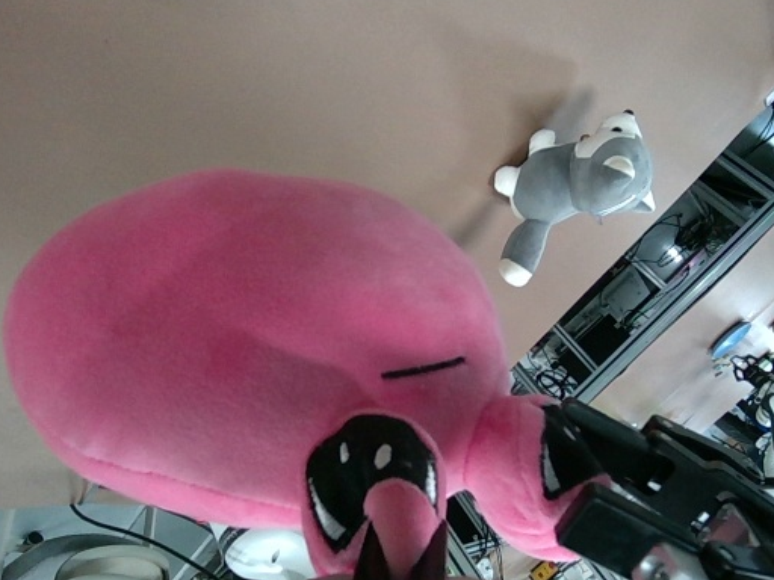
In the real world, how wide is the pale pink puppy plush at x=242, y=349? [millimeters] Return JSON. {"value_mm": 169}
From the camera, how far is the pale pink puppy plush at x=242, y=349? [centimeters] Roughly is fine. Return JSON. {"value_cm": 19}
